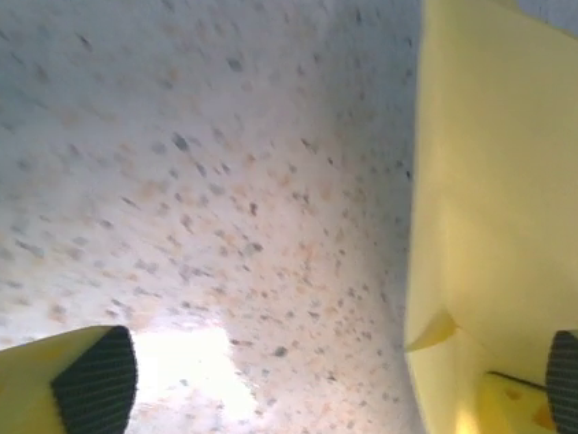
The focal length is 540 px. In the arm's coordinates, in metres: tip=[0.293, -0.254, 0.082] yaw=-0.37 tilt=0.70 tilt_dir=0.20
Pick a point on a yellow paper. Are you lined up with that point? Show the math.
Yellow paper: at (574, 174)
Spot straight below the gripper: (199, 257)
Error right in the picture ≈ 0.072 m
Error up in the picture ≈ 0.025 m
Picture right, in the arm's axes = (cos(yaw), sin(yaw)) = (cos(-0.37), sin(-0.37)) = (0.932, -0.362)
Picture up, in the arm's axes = (-sin(yaw), cos(yaw)) = (0.362, 0.932)
Move = error right × picture right + error up × picture up = 0.072 × (0.932, -0.362) + 0.025 × (0.362, 0.932) = (0.076, -0.003) m
Goal = tip + move = (0.293, -0.254) + (0.076, -0.003) = (0.369, -0.257) m
Distance to move = √(0.076² + (-0.003)²) = 0.076 m
Lined up (within 0.02 m)? 0.076 ≥ 0.02, so no
